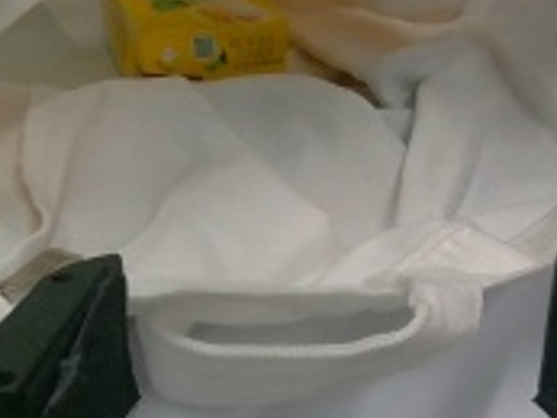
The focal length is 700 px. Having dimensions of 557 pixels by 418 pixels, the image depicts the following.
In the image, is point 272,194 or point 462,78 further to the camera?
point 462,78

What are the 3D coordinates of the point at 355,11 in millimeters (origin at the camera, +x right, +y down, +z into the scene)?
(34, -86, 312)

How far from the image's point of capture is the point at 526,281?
0.838 ft

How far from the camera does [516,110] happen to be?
26.7cm

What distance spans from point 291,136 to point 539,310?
110 millimetres

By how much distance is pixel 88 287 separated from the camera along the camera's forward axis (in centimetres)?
8.4

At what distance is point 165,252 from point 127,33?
0.12 meters

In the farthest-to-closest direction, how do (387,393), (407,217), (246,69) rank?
(246,69), (407,217), (387,393)

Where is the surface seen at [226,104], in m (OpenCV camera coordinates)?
(-0.020, -0.040, 0.273)

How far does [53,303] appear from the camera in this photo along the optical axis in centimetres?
8.1

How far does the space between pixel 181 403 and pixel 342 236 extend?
81 mm

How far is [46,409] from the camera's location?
68mm

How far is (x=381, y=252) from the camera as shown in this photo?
0.23 metres

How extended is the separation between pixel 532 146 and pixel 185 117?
128 mm

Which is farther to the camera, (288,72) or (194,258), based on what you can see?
(288,72)

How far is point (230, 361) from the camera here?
0.17 m

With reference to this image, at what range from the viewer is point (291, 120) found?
0.892 ft
